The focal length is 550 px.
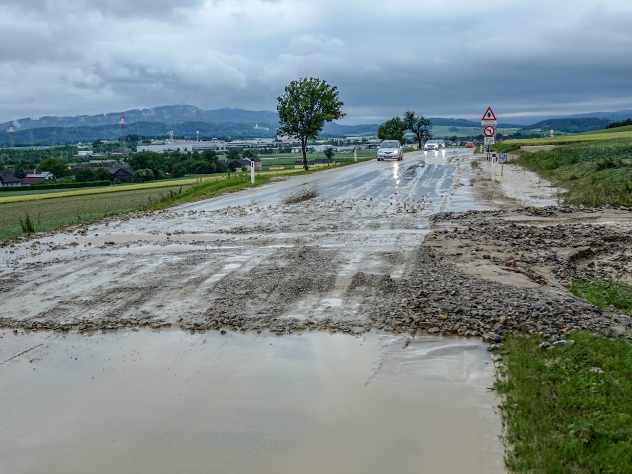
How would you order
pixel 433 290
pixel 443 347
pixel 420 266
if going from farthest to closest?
pixel 420 266 → pixel 433 290 → pixel 443 347

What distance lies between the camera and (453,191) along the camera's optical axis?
21810mm

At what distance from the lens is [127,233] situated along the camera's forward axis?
14568 millimetres

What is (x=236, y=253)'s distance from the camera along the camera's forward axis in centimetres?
1144

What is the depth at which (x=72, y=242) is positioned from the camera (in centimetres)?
1354

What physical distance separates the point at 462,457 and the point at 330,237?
8733 millimetres

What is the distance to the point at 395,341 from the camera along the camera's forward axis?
264 inches

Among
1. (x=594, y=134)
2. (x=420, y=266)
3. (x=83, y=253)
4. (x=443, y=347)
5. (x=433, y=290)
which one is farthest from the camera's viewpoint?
(x=594, y=134)

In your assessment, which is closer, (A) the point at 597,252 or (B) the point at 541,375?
(B) the point at 541,375

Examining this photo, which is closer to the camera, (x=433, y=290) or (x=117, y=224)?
(x=433, y=290)

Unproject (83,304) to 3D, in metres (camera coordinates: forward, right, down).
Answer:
(8.36, -3.55, 1.03)

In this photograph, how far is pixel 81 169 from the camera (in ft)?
256

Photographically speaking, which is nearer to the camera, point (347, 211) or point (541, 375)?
point (541, 375)

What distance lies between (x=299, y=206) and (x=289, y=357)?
1289 cm

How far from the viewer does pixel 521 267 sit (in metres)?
9.37

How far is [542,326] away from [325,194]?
16406 millimetres

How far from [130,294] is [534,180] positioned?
72.9 ft

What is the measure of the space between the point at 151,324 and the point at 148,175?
68092mm

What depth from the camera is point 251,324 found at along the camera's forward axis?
7331mm

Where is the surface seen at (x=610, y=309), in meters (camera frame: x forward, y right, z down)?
(7.44, 3.93, 0.97)

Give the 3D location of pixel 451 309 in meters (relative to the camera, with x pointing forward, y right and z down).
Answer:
(7.33, 1.79, 0.96)

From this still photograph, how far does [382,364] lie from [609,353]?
7.63 ft

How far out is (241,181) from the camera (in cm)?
2900
